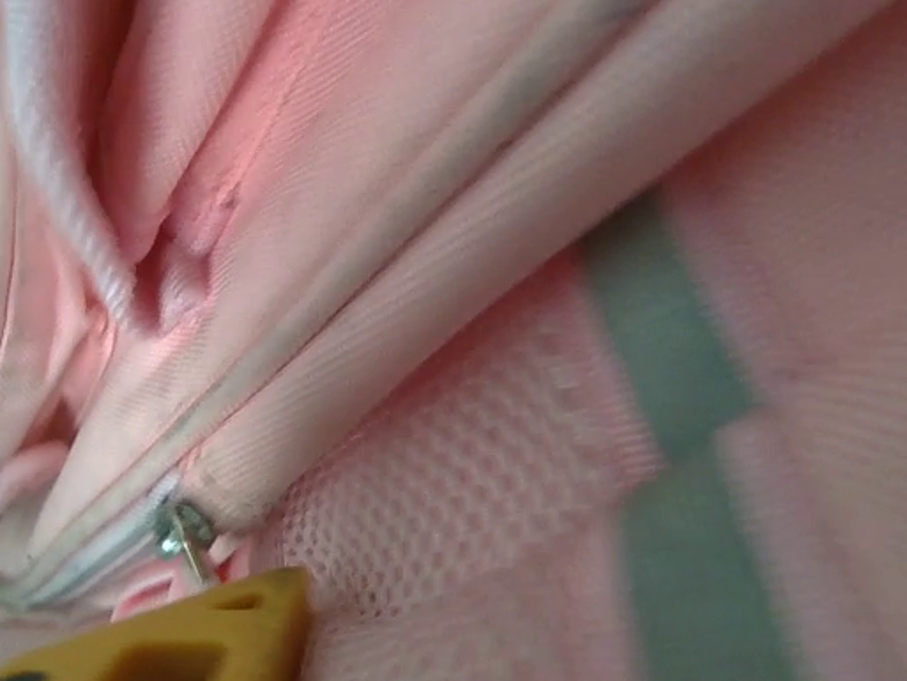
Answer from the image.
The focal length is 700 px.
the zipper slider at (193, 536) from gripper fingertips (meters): 0.035
